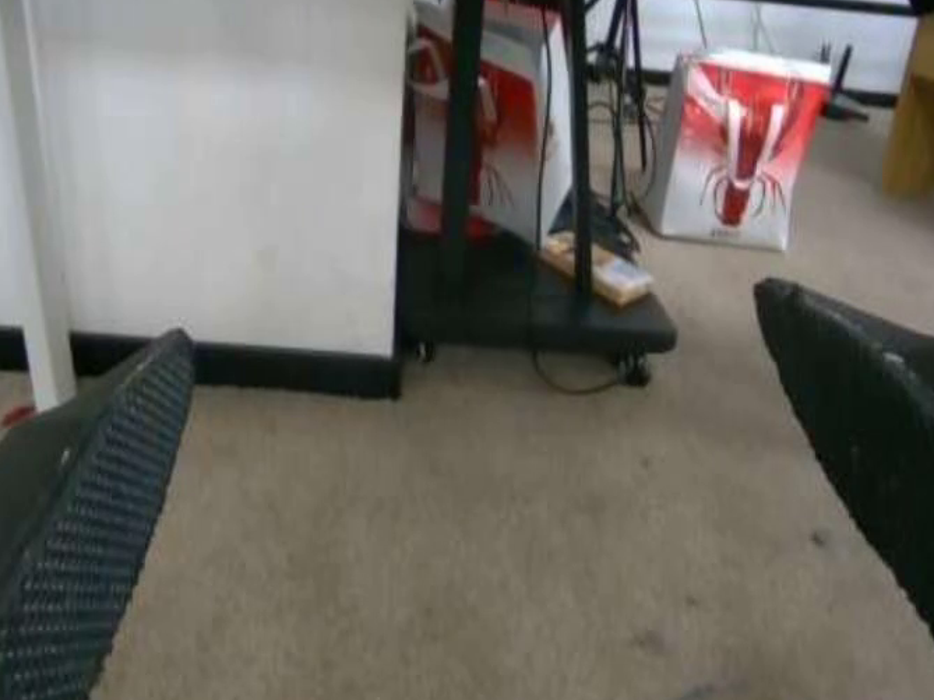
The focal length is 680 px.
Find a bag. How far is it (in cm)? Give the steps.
Pixel: (742, 109)
Endpoints: (660, 129), (800, 164)
Size in the image = sqrt((800 - 660)^2 + (164 - 129)^2) = 144 px
Physical size ≈ 28.8 cm
Distance = focal length * physical size / size in the image = 680 * 28.8 / 144 = 136.0 cm
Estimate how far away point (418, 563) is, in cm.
71.5
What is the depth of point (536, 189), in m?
1.046
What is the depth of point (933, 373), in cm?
8.3
